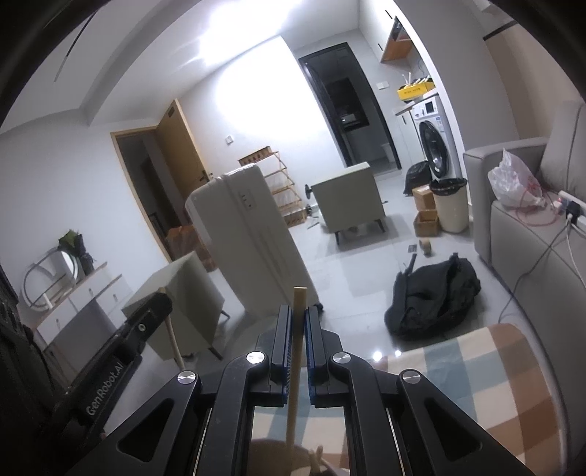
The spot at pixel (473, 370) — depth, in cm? Approx. 23.0 centimetres.
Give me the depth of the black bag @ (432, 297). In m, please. Approx. 0.733 metres.
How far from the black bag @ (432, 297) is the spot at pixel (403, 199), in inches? Approx. 57.4 inches.
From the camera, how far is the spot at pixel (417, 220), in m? Approx. 1.320 metres.
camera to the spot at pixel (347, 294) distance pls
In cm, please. Approx. 111.6 centimetres.
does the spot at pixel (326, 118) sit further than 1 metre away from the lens Yep.
